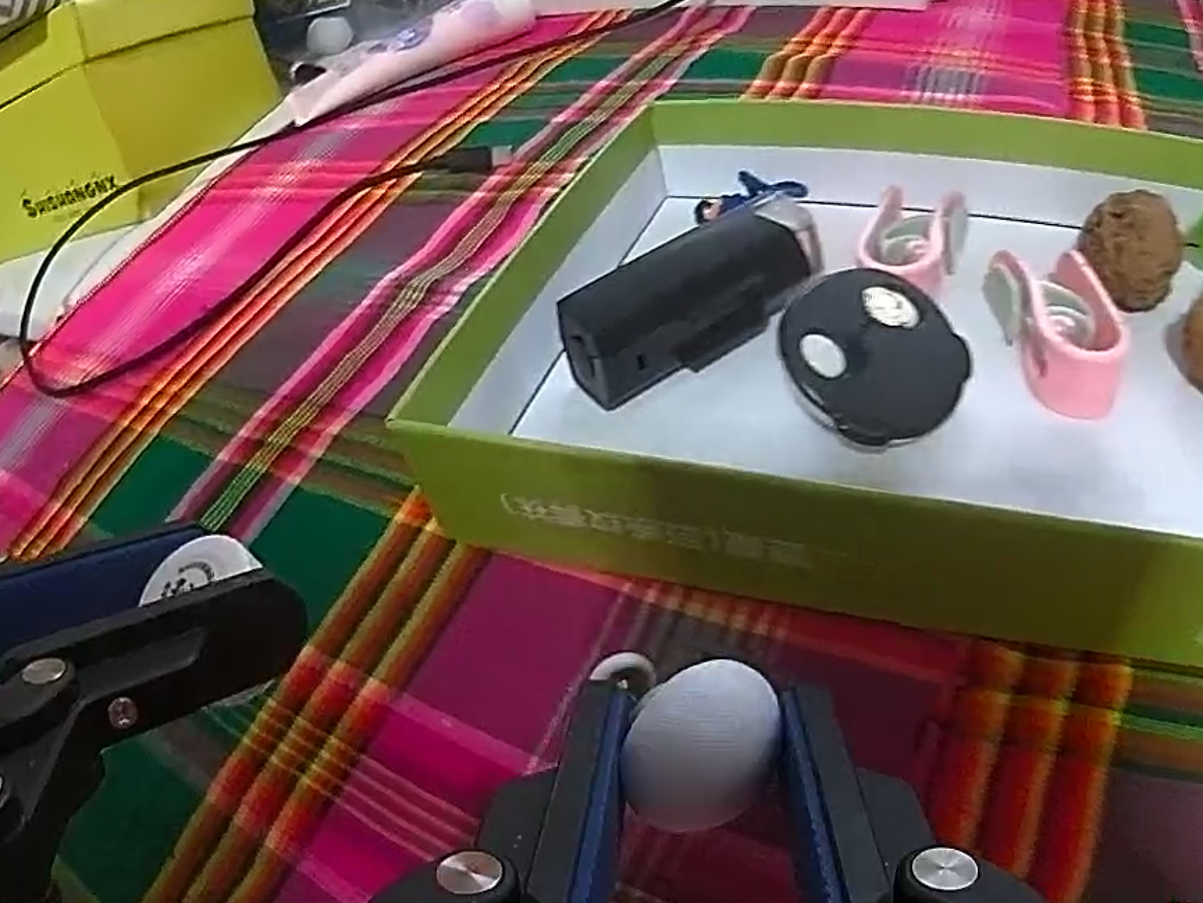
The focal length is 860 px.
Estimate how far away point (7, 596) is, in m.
0.115
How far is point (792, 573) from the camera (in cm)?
14.9
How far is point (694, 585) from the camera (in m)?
0.162
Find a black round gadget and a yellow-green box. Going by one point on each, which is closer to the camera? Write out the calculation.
Black round gadget: pixel (874, 354), depth ~ 17.6 cm
Yellow-green box: pixel (124, 82), depth ~ 32.8 cm
Depths: 17.6 < 32.8
Closer: black round gadget
